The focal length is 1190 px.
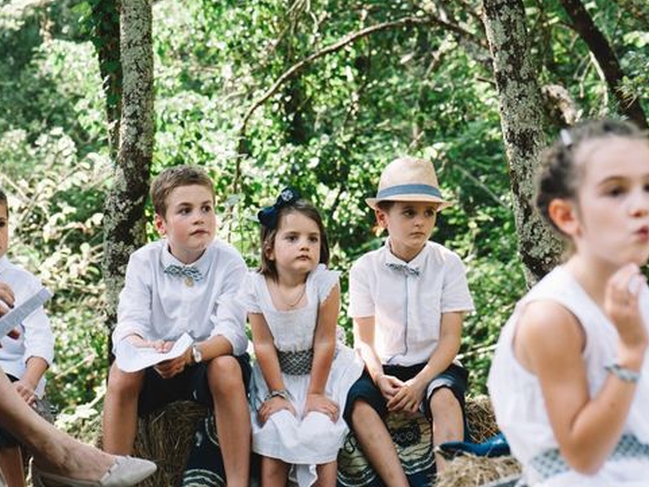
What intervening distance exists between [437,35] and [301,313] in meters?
6.37

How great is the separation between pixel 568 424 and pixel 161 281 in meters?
2.85

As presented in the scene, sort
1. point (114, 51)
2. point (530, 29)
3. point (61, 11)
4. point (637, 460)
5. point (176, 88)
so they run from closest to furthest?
point (637, 460), point (114, 51), point (530, 29), point (176, 88), point (61, 11)

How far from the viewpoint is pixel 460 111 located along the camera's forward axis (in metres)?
10.1

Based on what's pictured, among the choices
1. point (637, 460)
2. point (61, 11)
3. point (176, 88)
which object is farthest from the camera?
point (61, 11)

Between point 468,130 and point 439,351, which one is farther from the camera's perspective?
point 468,130

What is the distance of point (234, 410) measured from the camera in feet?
14.8

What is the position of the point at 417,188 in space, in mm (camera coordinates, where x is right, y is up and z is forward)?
(370, 220, 4748)

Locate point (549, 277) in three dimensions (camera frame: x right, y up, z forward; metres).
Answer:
(0.46, -0.07, 2.43)

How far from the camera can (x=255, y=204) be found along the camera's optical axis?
8312 millimetres

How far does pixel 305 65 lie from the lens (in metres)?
8.14

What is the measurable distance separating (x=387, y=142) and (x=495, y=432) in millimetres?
4883

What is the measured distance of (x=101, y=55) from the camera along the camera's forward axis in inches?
252

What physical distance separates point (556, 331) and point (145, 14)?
12.7ft

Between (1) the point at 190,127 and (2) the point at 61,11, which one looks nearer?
(1) the point at 190,127

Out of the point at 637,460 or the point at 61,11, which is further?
the point at 61,11

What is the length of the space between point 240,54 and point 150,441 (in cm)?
489

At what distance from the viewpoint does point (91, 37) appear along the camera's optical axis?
254 inches

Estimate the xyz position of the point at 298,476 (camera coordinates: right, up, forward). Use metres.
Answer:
(-0.10, -0.89, 4.52)

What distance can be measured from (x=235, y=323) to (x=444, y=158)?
5.98 m

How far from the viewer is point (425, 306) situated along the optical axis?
4.81 meters

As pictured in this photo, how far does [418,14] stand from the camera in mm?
9859

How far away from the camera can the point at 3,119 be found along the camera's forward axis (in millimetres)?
13891
